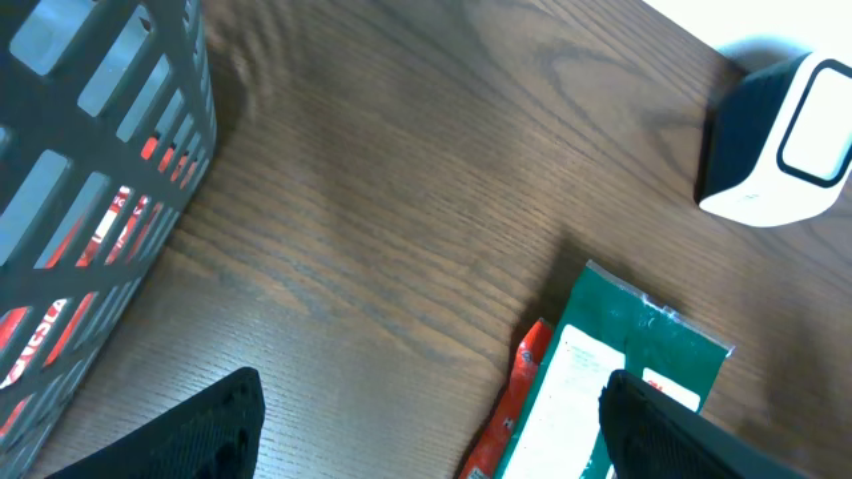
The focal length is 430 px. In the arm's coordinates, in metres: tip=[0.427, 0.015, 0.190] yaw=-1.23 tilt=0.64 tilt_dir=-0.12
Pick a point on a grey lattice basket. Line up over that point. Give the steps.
Grey lattice basket: at (108, 119)
Where the gripper would land: (331, 320)
Error right in the image ≈ -0.070 m
Error up in the image ≈ 0.060 m
Image right, in the arm's axes = (cos(yaw), sin(yaw)) = (cos(-1.23), sin(-1.23)) = (0.334, -0.942)
Image up, in the arm's axes = (-sin(yaw), cos(yaw)) = (0.942, 0.334)
Move = error right × image right + error up × image up = -0.070 × (0.334, -0.942) + 0.060 × (0.942, 0.334) = (0.033, 0.086) m
Goal = tip + move = (0.427, 0.015) + (0.033, 0.086) = (0.460, 0.101) m
Length of the move = √(0.033² + 0.086²) = 0.092 m
Lined up before the move (within 0.02 m)? 0.092 ≥ 0.02, so no
